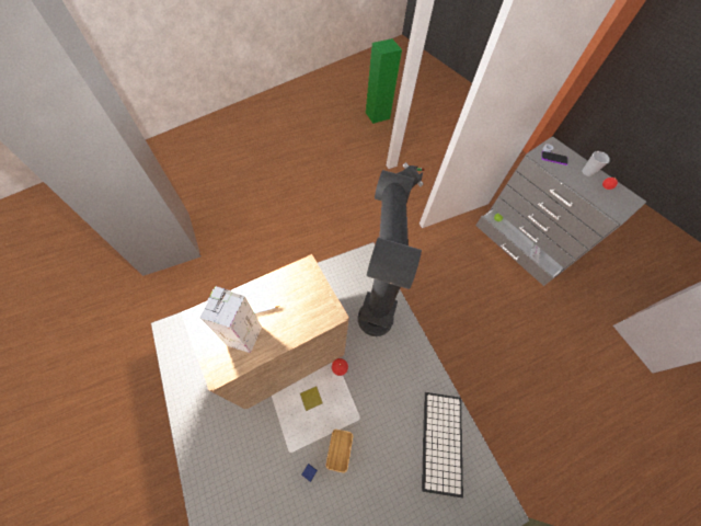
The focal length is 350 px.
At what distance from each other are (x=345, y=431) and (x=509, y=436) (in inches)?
45.17

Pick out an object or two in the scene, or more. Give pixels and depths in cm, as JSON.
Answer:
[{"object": "tray", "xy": [340, 450], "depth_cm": 114.1}, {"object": "box", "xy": [231, 319], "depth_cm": 71.8}, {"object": "tile", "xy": [311, 398], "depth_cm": 121.6}, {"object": "keyboard", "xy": [443, 445], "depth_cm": 115.4}]

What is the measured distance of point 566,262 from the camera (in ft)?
7.019

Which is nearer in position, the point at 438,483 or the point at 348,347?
the point at 438,483

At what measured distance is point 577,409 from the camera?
6.216ft

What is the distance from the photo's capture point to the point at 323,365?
4.111ft

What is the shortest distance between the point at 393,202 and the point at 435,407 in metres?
0.726

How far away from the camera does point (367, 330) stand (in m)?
1.312

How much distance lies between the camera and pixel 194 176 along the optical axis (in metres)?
2.564

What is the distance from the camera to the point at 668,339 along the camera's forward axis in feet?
6.084

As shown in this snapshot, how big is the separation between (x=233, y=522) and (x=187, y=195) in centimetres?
208.1

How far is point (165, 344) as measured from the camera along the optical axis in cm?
128.5

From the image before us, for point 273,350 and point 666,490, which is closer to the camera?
point 273,350

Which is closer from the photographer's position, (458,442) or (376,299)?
(376,299)

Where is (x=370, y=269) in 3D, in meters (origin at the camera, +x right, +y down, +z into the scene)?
(0.051, 0.015, 0.861)

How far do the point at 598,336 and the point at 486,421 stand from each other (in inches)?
36.05

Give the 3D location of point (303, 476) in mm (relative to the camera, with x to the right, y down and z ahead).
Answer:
(-145, 663, 1074)

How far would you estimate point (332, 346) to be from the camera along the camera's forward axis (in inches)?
43.33
